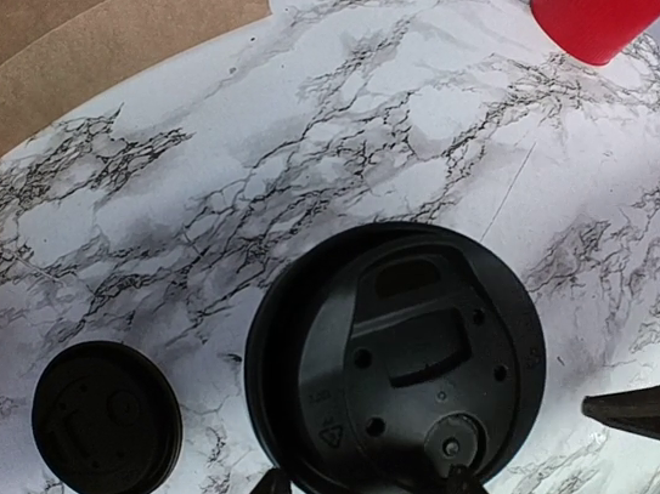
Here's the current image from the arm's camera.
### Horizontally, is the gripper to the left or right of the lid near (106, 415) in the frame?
right

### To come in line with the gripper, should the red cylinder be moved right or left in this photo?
left

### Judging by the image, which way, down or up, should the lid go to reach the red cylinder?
up

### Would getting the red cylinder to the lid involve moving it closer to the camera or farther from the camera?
closer

